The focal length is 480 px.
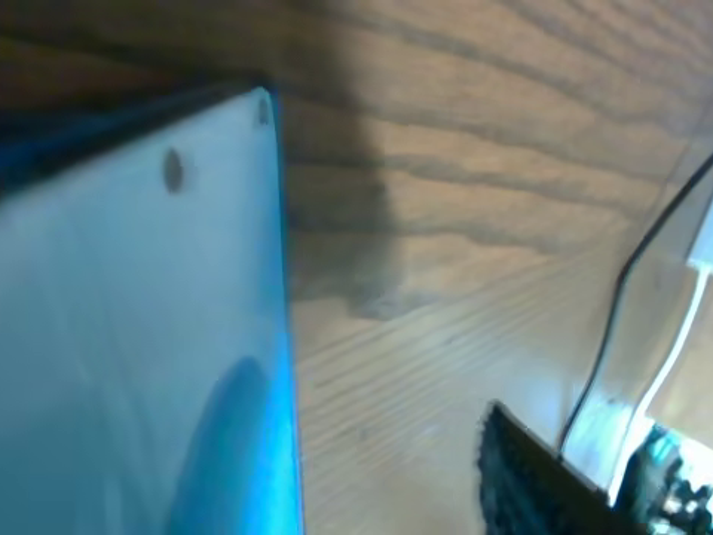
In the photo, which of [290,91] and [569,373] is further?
[569,373]

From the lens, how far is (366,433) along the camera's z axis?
0.134m

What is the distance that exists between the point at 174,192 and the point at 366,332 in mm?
63

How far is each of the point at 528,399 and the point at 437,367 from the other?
10.5cm

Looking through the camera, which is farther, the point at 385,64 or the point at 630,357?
the point at 630,357

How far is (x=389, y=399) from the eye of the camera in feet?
0.448

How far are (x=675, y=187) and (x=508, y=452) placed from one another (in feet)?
0.917

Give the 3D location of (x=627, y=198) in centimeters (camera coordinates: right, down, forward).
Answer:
(12.8, -3.3, 22.4)

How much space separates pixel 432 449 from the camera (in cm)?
17.2

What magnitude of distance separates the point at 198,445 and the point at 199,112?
5.1 centimetres

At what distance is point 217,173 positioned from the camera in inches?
2.71

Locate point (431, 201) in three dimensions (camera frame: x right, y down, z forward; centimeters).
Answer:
(1.8, -1.6, 11.4)

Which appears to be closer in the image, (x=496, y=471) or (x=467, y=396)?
(x=496, y=471)

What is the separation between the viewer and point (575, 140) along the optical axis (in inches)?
6.23

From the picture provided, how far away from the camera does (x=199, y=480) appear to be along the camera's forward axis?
70mm

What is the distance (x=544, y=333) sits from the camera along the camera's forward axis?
0.695ft

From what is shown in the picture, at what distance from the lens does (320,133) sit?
0.084m
